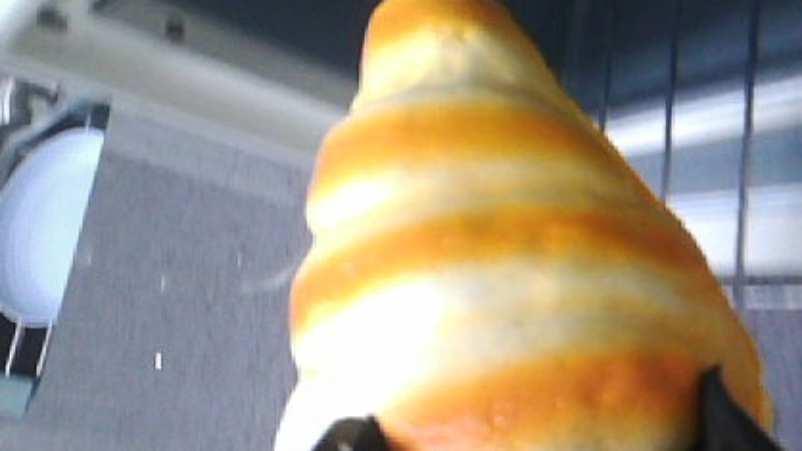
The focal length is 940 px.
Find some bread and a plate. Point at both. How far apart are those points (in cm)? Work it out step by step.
Bread: at (501, 296), depth ≈ 9.9 cm
Plate: at (41, 204), depth ≈ 116.7 cm
Difference across the image ≈ 58.6 cm
Depth difference = 116.7 − 9.9 = 106.8 cm
Total distance = √(difference across the image² + depth difference²) = √(58.6² + 106.8²) = 121.8 cm
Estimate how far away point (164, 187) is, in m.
0.781
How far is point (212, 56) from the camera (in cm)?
26.9
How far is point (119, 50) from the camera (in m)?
0.256
